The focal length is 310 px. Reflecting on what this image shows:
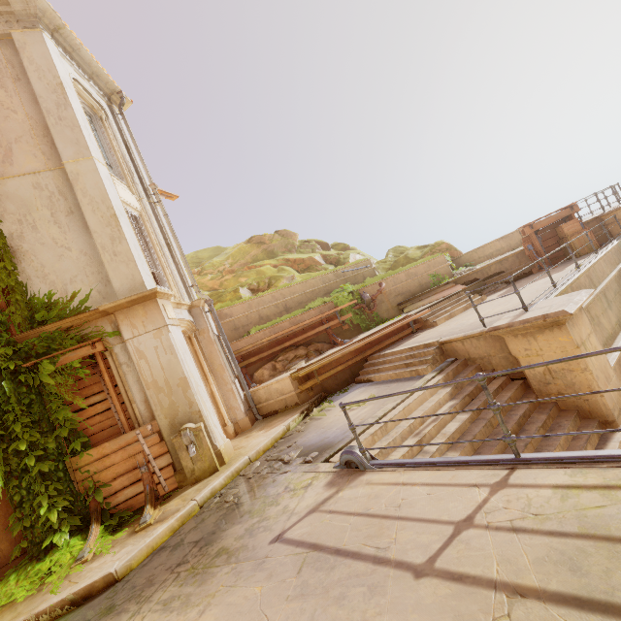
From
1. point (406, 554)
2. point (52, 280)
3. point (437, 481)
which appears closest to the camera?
point (406, 554)

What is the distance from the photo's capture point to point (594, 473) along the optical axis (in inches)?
109

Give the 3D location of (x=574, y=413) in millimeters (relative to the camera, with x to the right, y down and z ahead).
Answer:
(5166, 2019, 6066)

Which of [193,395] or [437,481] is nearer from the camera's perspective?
[437,481]

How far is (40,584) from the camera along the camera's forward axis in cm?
523

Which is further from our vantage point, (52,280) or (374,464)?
(52,280)

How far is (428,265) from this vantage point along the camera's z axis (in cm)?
1617

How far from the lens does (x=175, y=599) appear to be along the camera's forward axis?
3.62m

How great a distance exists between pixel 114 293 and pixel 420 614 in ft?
27.0

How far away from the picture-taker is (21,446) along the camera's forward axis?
5996 mm

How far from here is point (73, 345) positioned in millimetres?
7000

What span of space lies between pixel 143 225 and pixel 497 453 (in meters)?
11.2

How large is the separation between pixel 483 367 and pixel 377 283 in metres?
7.82

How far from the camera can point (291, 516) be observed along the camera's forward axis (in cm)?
425

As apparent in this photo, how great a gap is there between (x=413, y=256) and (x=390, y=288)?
7510mm

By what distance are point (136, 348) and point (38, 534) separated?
380cm

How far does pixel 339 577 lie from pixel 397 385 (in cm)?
576

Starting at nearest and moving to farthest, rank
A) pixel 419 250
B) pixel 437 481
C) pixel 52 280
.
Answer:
1. pixel 437 481
2. pixel 52 280
3. pixel 419 250

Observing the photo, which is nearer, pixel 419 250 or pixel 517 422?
pixel 517 422

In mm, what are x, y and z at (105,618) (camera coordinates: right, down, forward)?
(-2538, 3810, 3840)

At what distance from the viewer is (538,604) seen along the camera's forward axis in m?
1.99

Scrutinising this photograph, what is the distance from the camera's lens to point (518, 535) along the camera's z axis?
252 centimetres

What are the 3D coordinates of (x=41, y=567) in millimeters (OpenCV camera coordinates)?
(-4725, 4504, 5449)
